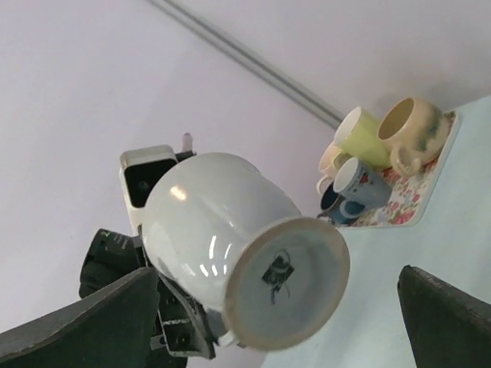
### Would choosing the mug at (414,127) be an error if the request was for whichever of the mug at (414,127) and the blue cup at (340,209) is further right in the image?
No

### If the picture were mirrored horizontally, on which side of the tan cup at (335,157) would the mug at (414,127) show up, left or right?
Left

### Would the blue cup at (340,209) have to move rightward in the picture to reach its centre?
No

